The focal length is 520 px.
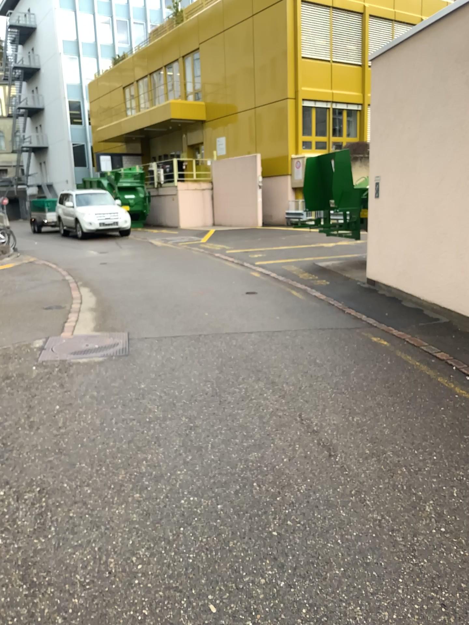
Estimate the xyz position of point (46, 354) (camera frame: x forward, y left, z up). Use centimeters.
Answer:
(484, 173, -45)

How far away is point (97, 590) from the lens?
209 centimetres

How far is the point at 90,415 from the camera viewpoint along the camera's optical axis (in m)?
3.66

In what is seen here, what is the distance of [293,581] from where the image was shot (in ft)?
7.02

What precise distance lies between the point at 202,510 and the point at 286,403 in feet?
4.65

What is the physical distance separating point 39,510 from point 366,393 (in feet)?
8.15

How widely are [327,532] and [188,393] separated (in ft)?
5.94

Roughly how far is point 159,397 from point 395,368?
2.04 m

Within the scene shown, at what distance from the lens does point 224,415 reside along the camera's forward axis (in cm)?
366

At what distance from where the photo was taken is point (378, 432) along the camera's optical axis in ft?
11.2

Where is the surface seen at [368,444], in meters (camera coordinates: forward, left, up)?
(3.25, -0.84, -0.86)

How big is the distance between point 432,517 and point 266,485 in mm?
835

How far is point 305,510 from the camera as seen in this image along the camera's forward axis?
2.60 meters

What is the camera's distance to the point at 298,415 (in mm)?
3674

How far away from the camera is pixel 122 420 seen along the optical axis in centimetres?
359

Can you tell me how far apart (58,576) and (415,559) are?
4.98 ft

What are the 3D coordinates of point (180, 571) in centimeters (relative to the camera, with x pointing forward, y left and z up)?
(219, 22, -112)

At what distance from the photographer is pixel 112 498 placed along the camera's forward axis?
8.86 feet
